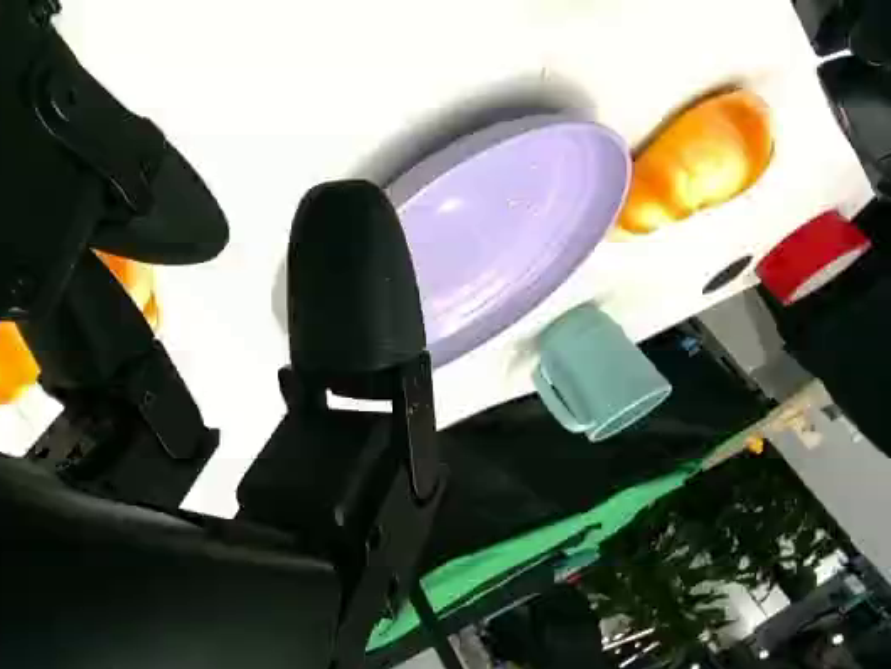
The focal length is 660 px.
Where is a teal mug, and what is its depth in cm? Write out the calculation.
Position in the image: (597, 373)
Edge pixels: (546, 325), (633, 424)
Size in pixels = sqrt((633 - 546)^2 + (424 - 325)^2) = 132 px
Physical size: about 11.6 cm
Distance from the camera = focal length * physical size / size in pixels = 660 * 11.6 / 132 = 58.0 cm
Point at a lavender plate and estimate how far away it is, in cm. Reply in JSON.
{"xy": [521, 221], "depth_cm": 37.6}
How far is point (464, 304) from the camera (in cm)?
42.1
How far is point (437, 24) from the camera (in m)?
0.229
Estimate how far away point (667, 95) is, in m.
0.336
